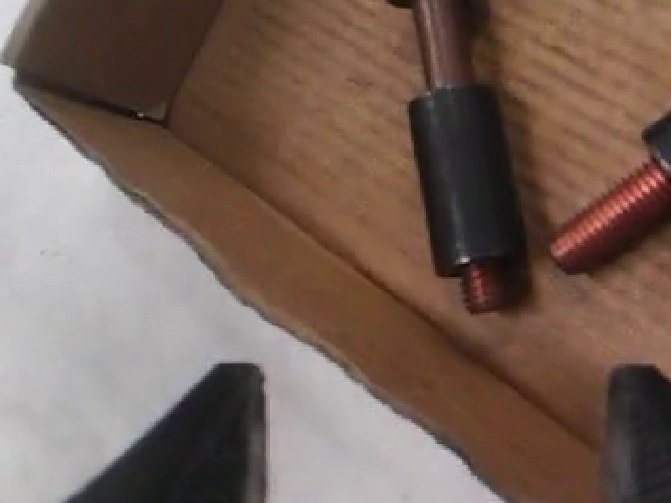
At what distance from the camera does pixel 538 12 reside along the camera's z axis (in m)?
0.18

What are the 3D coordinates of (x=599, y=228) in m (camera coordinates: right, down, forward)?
(0.047, -0.004, 0.161)

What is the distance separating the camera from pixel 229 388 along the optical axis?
10.9cm

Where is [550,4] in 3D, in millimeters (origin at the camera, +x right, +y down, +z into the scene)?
(43, -50, 182)

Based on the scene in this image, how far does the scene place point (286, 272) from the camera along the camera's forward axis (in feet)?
0.58

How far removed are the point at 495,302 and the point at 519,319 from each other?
1.0 cm

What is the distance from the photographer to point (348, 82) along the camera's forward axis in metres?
0.20

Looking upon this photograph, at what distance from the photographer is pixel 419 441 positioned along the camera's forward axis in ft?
0.63

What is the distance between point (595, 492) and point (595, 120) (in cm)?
6.9

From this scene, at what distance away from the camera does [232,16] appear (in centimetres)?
21.9

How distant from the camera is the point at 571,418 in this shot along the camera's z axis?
172 millimetres

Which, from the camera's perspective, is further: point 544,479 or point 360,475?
point 360,475

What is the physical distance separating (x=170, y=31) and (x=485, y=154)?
0.277ft

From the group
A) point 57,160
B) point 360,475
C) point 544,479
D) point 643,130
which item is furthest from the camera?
point 57,160

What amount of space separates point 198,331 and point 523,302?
79mm

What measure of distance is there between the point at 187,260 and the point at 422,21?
8.1 centimetres

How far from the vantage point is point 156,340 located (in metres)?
0.23

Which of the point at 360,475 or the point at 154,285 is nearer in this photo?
the point at 360,475

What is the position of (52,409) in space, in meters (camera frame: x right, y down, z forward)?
(-0.067, 0.037, 0.239)

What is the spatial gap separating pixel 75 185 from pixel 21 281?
0.092 ft

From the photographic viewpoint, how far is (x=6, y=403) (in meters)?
0.25

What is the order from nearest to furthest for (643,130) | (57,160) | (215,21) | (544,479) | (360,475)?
(544,479), (643,130), (360,475), (215,21), (57,160)

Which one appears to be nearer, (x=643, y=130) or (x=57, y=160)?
(x=643, y=130)
